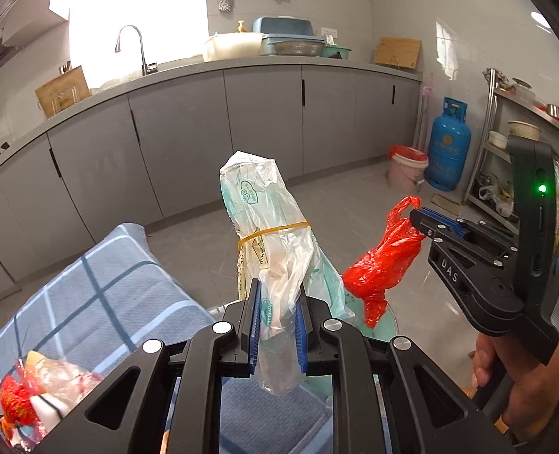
Is distance camera to the blue checked cloth at x=101, y=287 smaller than 200 mm? Format: JSON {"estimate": false}
Nearer to camera: the red bag at x=383, y=265, or the spot at pixel x=446, y=183? Format: JSON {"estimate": "red bag at x=383, y=265"}
Is the spot at pixel x=309, y=83 set back farther from the camera than the spot at pixel x=428, y=338? Format: JSON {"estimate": true}
What is the depth value of the spot at pixel x=373, y=231 in mm? No need to be exact. Format: JSON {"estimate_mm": 1070}
